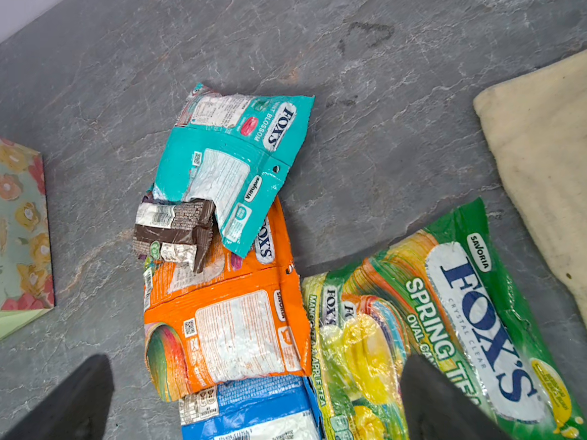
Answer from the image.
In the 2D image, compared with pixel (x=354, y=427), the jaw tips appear higher.
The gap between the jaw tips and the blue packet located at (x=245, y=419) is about 20.3 cm.
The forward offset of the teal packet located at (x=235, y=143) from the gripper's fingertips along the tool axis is 20.1 cm.
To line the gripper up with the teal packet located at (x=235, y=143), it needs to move 1.3 cm to the left.
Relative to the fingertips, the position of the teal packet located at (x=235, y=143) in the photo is higher.
